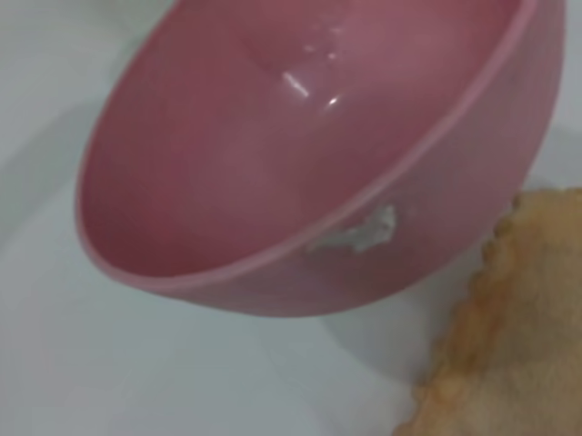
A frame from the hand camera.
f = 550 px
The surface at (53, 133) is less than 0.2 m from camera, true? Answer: No.
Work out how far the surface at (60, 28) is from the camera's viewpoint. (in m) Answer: 0.450
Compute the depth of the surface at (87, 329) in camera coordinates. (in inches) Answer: 11.1
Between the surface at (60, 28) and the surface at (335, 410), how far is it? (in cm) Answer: 38.3
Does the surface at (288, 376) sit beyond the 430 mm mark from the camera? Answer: No.
